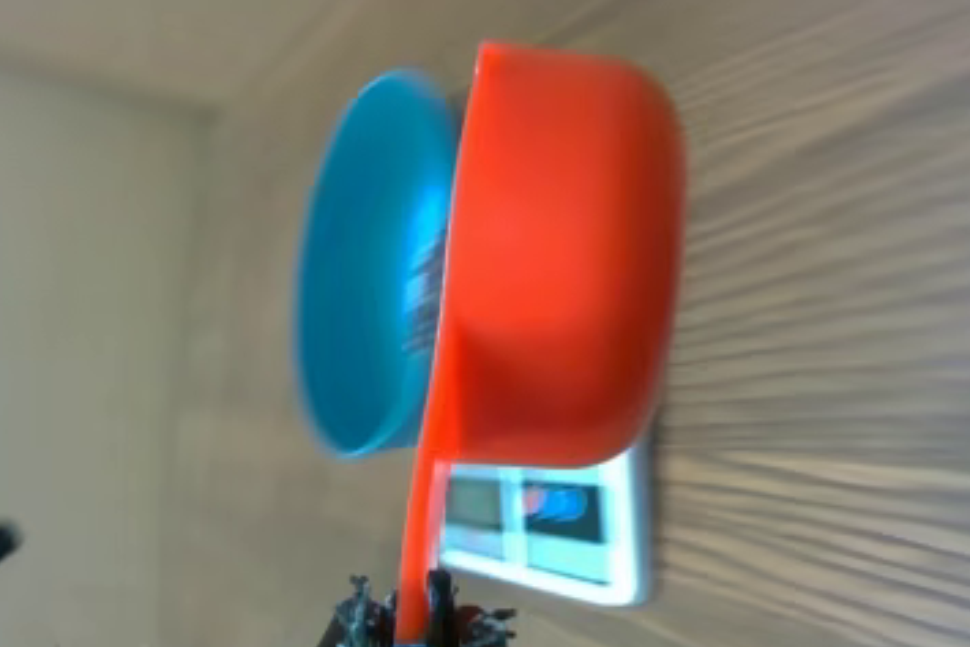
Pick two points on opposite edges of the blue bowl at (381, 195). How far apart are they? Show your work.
True size ≈ 6.7 cm
Edge pixels: (301, 254), (428, 269)
Size in the image = √((428 − 301)² + (269 − 254)²) = 128 px
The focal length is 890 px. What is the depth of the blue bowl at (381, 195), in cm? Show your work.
Depth = focal length × true size / size in the image = 890 × 6.7 / 128 = 46.6 cm
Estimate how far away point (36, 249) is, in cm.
104.4
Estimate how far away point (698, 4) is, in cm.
36.9
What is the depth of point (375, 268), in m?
0.468
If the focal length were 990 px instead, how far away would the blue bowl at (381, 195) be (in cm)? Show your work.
Depth = focal length × true size / size in the image = 990 × 6.7 / 128 = 51.8 cm
